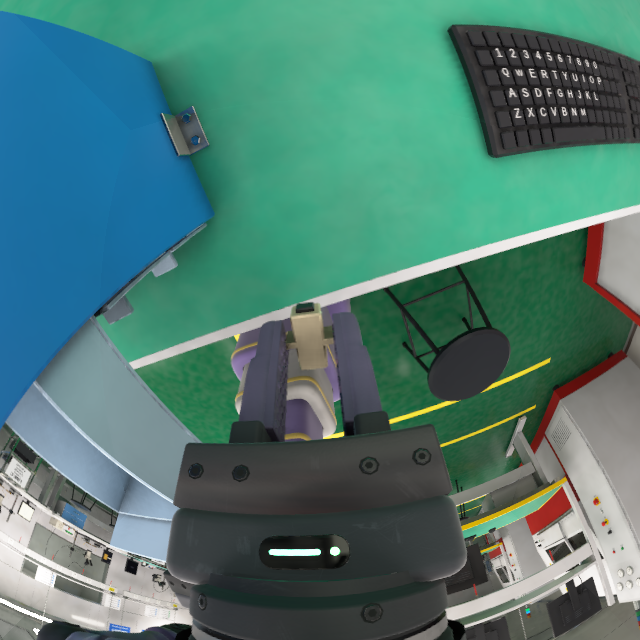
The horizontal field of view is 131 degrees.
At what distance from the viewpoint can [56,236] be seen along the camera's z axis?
0.071 metres

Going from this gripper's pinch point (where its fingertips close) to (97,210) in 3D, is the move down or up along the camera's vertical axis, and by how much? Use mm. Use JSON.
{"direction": "up", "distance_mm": 56}

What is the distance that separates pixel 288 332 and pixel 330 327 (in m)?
0.020

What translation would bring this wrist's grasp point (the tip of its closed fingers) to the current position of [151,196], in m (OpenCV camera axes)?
(-0.100, -0.082, 0.011)

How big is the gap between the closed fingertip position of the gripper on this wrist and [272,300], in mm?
167

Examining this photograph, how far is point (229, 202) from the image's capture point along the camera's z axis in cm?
23.2

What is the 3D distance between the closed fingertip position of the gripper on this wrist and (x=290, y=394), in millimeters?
467

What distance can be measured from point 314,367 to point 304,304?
0.097 feet

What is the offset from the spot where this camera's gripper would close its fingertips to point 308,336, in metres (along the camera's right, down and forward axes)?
(0.000, 0.002, -0.010)

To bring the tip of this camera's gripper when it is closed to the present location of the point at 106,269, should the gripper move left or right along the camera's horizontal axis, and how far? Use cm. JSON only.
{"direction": "left", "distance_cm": 9.0}

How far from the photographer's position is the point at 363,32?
14.9 cm

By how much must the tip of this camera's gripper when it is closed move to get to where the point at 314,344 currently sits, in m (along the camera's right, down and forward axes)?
(0.002, 0.006, -0.008)

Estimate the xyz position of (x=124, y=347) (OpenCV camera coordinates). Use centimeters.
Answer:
(-26.5, 3.7, 31.6)

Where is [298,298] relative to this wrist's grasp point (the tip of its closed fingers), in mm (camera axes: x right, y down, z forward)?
(-17, -27, 159)

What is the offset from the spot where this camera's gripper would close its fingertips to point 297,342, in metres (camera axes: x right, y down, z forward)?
(-0.005, 0.005, -0.009)

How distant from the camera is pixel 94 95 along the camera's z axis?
0.086 metres

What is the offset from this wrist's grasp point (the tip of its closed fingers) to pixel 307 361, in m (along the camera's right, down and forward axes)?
(-0.001, 0.014, -0.004)

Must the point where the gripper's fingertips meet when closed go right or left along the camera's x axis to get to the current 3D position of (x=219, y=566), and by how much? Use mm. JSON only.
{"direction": "left", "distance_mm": 17}

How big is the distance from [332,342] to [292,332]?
21mm

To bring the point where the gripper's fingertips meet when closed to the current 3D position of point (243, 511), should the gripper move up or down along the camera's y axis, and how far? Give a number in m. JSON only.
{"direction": "down", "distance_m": 0.040}
